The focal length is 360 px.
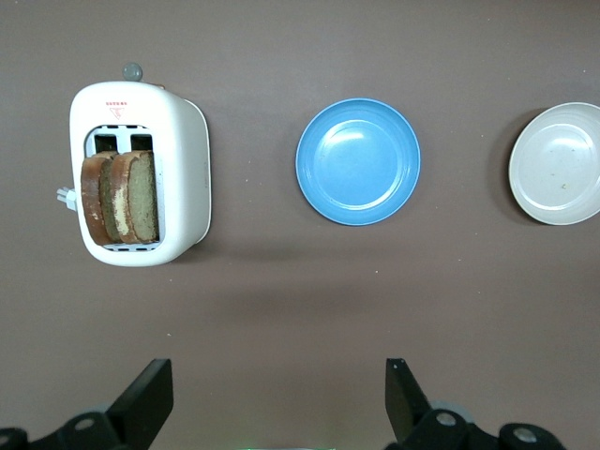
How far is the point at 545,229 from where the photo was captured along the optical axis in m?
0.63

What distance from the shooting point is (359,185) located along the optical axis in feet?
1.95

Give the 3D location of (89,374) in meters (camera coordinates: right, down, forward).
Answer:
(-0.383, 0.261, 0.645)

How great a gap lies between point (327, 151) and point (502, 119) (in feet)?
0.97

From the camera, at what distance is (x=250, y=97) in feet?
1.88

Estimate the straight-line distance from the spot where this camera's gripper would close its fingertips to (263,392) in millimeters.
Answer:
559

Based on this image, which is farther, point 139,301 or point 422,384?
point 422,384

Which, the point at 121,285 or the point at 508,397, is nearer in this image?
the point at 121,285

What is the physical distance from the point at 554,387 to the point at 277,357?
0.53 metres

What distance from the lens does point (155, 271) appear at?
2.021 feet

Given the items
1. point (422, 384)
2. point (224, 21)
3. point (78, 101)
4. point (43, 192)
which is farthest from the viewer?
point (422, 384)

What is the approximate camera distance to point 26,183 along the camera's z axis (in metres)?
0.58

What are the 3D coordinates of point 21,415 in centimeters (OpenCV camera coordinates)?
(-51.0, 33.8, 65.4)

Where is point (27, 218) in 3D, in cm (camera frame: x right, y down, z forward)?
(-45.2, -1.7, 59.1)

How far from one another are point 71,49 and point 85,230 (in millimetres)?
307

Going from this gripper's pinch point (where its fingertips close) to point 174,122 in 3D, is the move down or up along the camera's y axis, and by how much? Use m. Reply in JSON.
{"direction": "up", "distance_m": 0.188}

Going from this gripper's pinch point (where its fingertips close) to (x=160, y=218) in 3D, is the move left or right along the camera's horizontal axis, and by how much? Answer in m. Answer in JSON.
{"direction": "left", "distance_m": 0.163}

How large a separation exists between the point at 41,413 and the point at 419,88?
0.87 metres

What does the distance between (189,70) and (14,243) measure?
407mm

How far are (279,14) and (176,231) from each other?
0.37m

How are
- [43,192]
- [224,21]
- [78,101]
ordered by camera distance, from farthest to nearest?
[43,192]
[224,21]
[78,101]

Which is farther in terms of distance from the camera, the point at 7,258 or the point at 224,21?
the point at 7,258

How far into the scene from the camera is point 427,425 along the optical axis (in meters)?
0.10

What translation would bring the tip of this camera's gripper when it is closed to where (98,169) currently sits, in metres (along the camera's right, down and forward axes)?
(-0.207, -0.126, 0.220)

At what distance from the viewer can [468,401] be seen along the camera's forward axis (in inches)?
27.11

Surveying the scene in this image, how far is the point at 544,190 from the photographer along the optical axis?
2.013 feet

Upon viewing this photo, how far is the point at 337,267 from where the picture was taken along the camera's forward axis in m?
0.63
